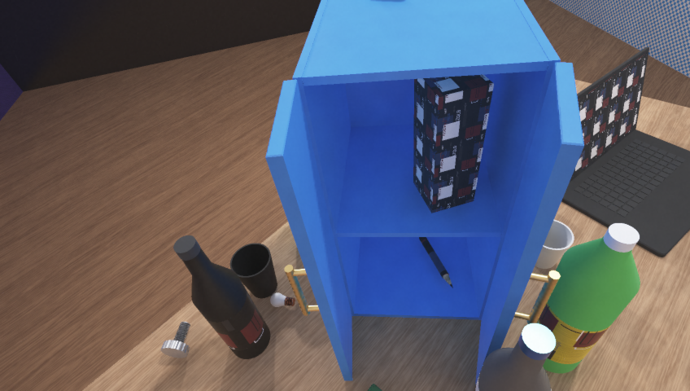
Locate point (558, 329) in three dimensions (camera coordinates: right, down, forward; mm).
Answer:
(304, 190, 541)

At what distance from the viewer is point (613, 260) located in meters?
0.44

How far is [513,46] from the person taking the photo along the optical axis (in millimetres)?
369

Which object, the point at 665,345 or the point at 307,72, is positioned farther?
the point at 665,345

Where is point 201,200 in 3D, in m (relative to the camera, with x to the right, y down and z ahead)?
(-0.880, 0.032, 2.328)

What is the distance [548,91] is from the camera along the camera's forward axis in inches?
13.92

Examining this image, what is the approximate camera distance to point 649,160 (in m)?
0.90

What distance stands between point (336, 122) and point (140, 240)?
1.99 meters

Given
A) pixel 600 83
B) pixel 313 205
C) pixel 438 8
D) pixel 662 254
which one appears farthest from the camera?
pixel 600 83

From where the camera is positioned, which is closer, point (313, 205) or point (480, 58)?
point (480, 58)

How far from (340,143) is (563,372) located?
0.52 meters

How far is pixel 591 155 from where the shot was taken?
35.35 inches

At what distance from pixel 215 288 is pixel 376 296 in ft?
1.05

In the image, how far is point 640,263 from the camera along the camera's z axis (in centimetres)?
73.7

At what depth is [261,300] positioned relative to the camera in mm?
783

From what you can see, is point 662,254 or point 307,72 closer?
point 307,72

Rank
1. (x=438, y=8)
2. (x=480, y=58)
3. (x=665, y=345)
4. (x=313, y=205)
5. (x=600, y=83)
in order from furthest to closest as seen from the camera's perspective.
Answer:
(x=600, y=83)
(x=665, y=345)
(x=438, y=8)
(x=313, y=205)
(x=480, y=58)

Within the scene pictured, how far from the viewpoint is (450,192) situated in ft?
1.75

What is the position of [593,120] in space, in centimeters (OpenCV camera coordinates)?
(55.4, -16.6, 84.8)

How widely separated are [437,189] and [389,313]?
1.006 ft

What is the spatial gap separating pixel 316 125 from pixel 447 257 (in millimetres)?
475

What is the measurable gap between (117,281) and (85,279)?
0.19 meters

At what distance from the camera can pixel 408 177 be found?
614 millimetres
